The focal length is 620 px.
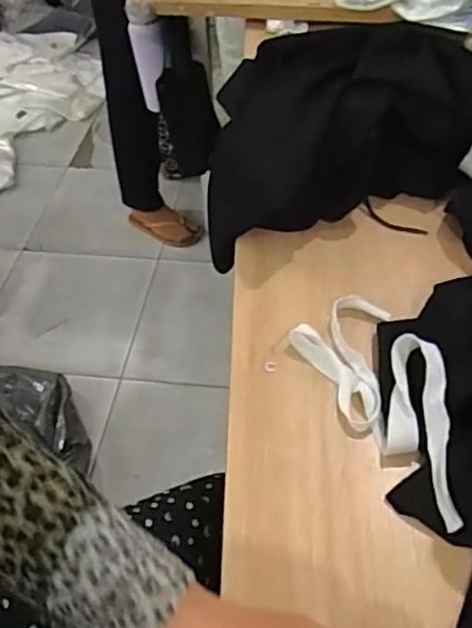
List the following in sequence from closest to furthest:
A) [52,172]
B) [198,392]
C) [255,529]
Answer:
[255,529] → [198,392] → [52,172]

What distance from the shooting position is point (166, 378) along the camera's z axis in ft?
4.843

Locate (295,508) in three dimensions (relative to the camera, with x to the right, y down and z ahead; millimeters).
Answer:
(49, 156, 527)

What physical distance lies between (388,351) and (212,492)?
228 millimetres

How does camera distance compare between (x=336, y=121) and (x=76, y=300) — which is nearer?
(x=336, y=121)

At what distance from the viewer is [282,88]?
0.814 meters

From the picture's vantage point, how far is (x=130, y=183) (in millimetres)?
1666

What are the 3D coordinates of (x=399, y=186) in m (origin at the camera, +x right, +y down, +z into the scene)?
(0.203, -0.158, 0.755)

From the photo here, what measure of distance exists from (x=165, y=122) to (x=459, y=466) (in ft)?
3.388

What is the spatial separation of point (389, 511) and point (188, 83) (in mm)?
1040

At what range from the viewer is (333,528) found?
51.5cm

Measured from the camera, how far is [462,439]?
1.684 feet

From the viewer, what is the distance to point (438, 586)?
0.480m

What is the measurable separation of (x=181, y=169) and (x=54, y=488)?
109.2 cm

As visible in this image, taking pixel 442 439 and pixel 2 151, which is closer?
pixel 442 439

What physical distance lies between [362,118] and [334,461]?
0.388 meters

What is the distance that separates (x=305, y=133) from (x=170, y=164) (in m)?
0.716

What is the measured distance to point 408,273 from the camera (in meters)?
0.684

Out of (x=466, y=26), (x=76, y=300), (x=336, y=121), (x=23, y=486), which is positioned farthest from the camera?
(x=76, y=300)

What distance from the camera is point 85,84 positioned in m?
2.164

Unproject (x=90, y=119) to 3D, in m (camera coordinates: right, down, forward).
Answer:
(-0.498, -0.664, 2.086)

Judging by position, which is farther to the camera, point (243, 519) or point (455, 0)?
point (455, 0)

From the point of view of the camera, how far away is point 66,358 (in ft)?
4.984
